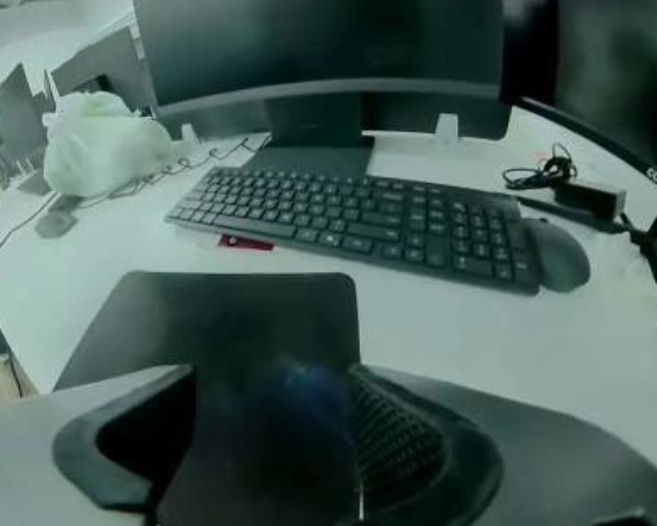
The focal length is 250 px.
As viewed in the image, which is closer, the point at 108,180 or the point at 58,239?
the point at 58,239

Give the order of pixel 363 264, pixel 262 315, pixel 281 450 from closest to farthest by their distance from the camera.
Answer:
pixel 281 450 → pixel 262 315 → pixel 363 264

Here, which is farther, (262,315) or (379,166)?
(379,166)

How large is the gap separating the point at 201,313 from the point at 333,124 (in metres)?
0.367

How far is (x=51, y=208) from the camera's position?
1.111ft

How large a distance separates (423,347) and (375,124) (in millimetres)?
413

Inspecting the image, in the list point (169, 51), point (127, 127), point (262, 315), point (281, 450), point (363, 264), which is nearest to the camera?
point (281, 450)

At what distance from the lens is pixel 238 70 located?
29.6 cm

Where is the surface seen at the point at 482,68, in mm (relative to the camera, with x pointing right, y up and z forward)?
(192, 220, 240)

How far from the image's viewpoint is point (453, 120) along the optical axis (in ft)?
1.318

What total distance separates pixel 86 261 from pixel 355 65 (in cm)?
45.6

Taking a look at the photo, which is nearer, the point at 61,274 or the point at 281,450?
the point at 281,450

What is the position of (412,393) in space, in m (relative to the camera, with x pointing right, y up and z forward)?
(0.026, -0.039, 0.073)

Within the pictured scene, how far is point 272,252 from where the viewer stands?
10.23 inches

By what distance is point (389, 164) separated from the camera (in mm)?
376

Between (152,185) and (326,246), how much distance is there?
39.7cm

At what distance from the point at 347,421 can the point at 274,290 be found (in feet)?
0.399

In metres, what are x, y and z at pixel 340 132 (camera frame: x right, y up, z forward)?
(0.026, 0.223, 0.413)

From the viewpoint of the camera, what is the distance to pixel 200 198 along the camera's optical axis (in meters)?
0.309

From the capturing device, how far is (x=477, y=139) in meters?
0.432

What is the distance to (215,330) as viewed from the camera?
195mm

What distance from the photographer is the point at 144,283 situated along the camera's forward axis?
9.07 inches

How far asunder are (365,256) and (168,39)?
0.453 meters
